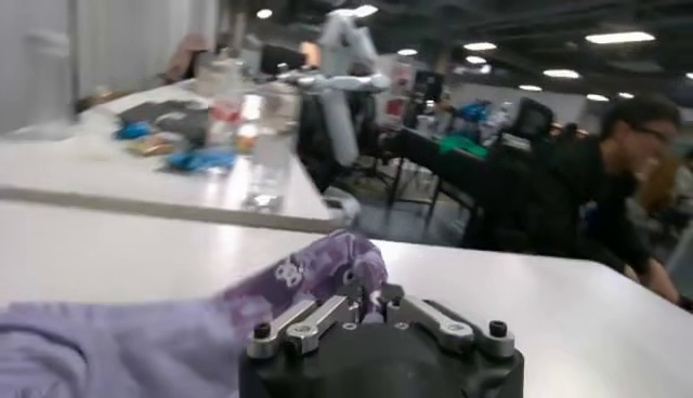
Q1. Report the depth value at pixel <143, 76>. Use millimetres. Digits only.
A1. 3937

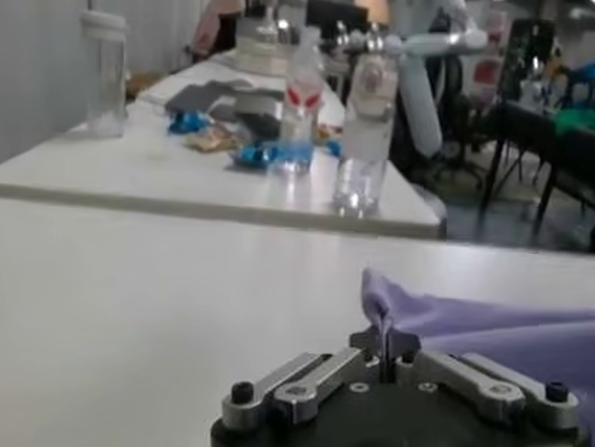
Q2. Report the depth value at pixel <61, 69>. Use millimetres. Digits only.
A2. 2516

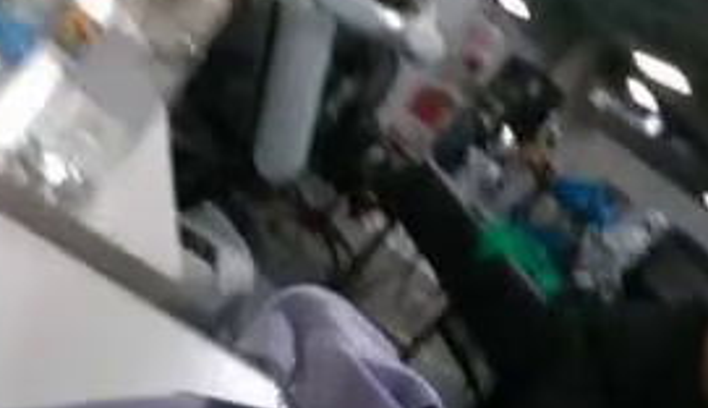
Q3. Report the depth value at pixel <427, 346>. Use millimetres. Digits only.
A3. 4049

